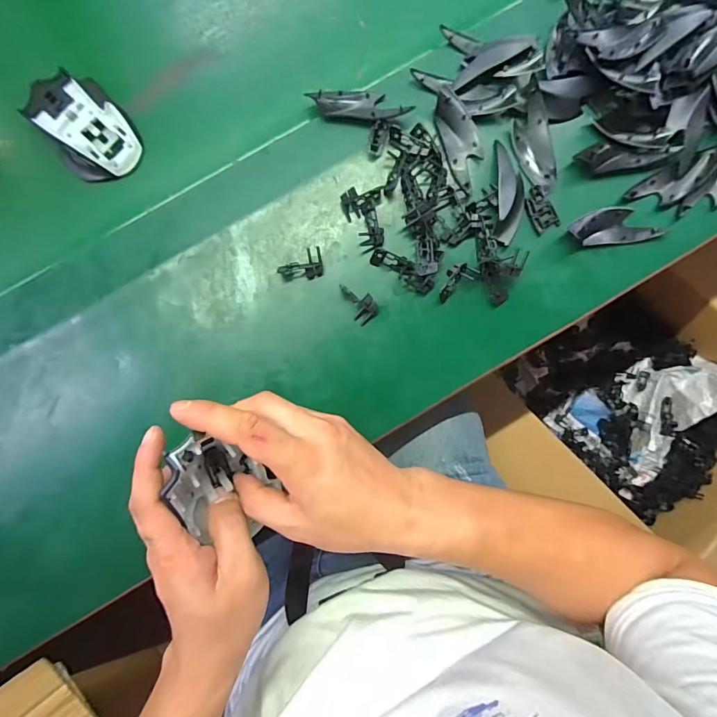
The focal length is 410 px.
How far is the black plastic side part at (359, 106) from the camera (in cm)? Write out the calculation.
Endpoints: (307, 97), (413, 106)
True span ≈ 10.3 cm
Span in pixels = √((413 - 307)² + (106 - 97)²) = 106 px
Depth = focal length × true span / span in pixels = 410 × 10.3 / 106 = 39.8 cm
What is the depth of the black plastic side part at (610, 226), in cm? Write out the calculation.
Endpoints: (572, 238), (663, 230)
True span ≈ 8.9 cm
Span in pixels = √((663 - 572)² + (238 - 230)²) = 91 px
Depth = focal length × true span / span in pixels = 410 × 8.9 / 91 = 40.1 cm
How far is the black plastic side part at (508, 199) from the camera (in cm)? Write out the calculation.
Endpoints: (503, 145), (503, 246)
True span ≈ 9.7 cm
Span in pixels = 246 - 145 = 101 px
Depth = focal length × true span / span in pixels = 410 × 9.7 / 101 = 39.4 cm
